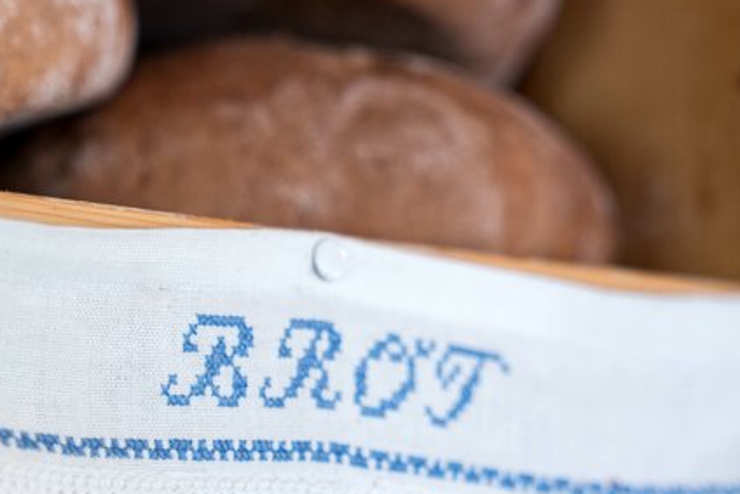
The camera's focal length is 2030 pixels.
Farther one, the blue embroidered text or the round loaf of bread located at <330, 152>?
round loaf of bread
Can u tell how long the blue embroidered text is
(Unit: mm) Digits only.
113
